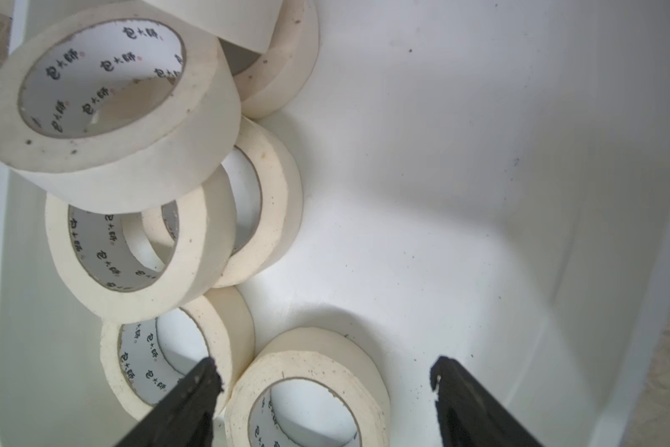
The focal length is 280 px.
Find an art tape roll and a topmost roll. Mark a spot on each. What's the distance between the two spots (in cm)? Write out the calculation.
Art tape roll: at (124, 170), depth ≈ 12.5 cm
Topmost roll: at (228, 0), depth ≈ 12.5 cm
Offset across the image ≈ 8.3 cm
Depth offset = 12.5 - 12.5 = 0.0 cm
Distance = √(offset across the image² + depth offset²) = √(8.3² + 0.0²) = 8.3 cm
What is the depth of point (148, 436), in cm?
6.4
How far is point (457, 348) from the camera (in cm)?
20.5
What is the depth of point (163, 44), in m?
0.169
